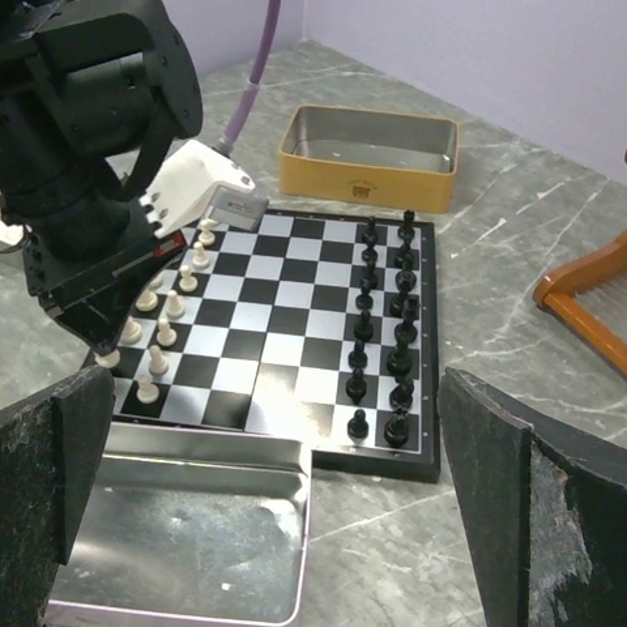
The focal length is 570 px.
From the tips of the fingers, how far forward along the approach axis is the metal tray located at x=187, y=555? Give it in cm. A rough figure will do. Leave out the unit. 3
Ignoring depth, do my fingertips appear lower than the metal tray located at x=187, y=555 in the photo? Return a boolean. false
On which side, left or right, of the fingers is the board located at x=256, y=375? left
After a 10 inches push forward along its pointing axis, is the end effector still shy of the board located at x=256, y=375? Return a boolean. false
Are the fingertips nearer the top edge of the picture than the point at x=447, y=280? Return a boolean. false
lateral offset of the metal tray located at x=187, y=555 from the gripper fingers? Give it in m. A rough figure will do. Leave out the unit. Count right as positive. -0.07
